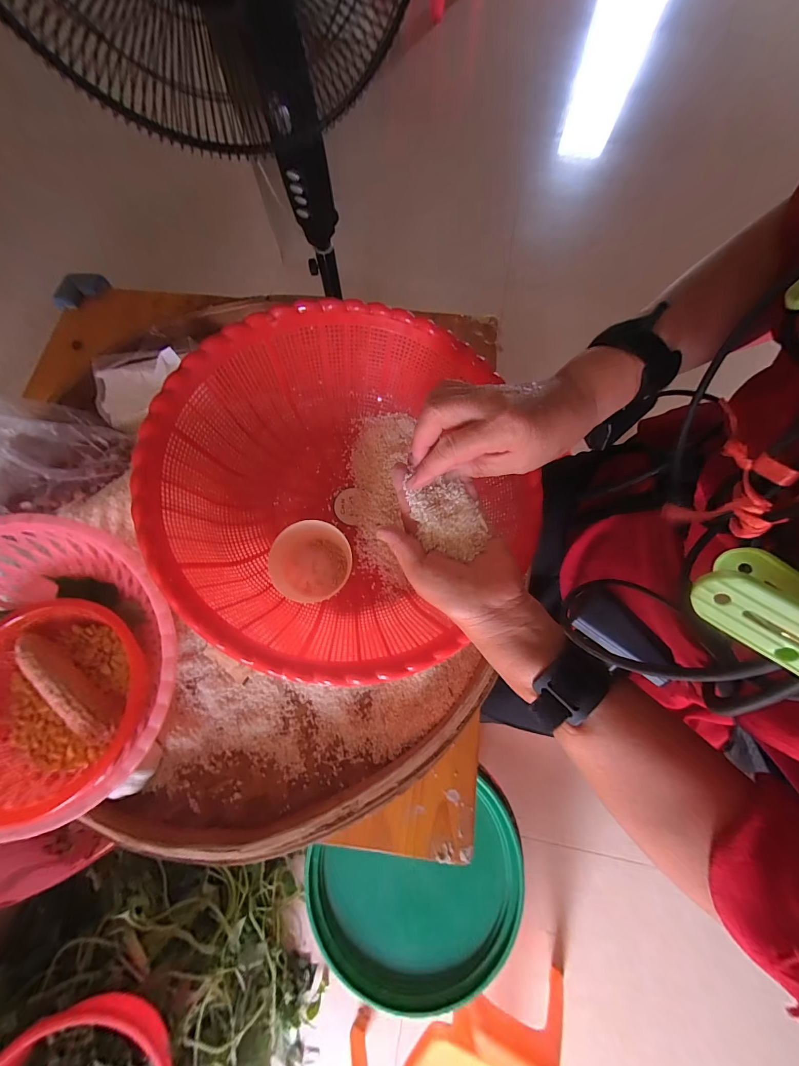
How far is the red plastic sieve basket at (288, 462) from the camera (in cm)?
37.4
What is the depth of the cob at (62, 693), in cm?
35.1
